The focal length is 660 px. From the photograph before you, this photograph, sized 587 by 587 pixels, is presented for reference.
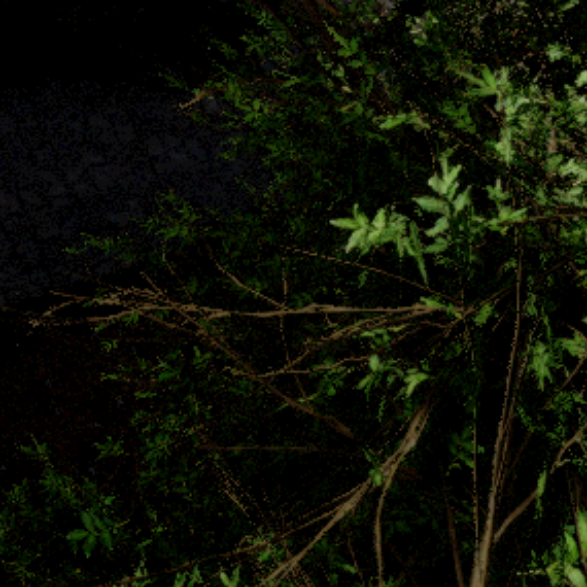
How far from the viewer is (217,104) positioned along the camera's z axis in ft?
37.7

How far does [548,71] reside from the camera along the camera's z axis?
3333 millimetres

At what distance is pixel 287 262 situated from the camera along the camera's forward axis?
1.48 meters

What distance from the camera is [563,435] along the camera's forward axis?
1.27m

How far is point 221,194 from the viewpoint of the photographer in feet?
35.7

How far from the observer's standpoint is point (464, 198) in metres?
1.16

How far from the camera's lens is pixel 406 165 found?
56.5 inches
